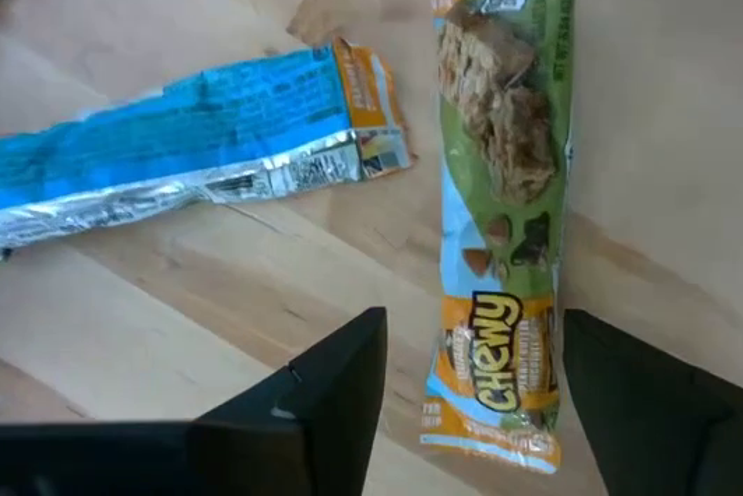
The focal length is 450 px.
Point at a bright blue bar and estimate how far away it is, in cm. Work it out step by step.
Position in the image: (180, 148)
Edges: (169, 84), (195, 200)
Apparent size = sqrt((195 - 169)**2 + (200 - 84)**2) = 119 px
True size ~ 3.2 cm
Distance from the camera = focal length * true size / apparent size = 450 * 3.2 / 119 = 12.1 cm
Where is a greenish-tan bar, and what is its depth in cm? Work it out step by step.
Position in the image: (503, 203)
Edges: (441, 229), (561, 233)
Apparent size = sqrt((561 - 441)**2 + (233 - 229)**2) = 120 px
True size ~ 3.2 cm
Distance from the camera = focal length * true size / apparent size = 450 * 3.2 / 120 = 12.0 cm
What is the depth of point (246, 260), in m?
0.137
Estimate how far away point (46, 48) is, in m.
0.132
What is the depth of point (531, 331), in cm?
11.9
